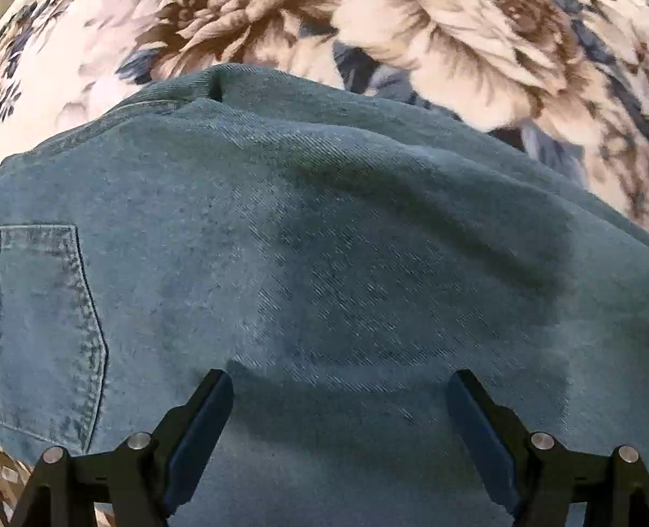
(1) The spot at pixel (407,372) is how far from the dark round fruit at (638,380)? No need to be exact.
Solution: not visible
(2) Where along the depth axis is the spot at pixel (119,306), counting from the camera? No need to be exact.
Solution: 130 millimeters
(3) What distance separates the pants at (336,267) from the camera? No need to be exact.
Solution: 116 millimeters
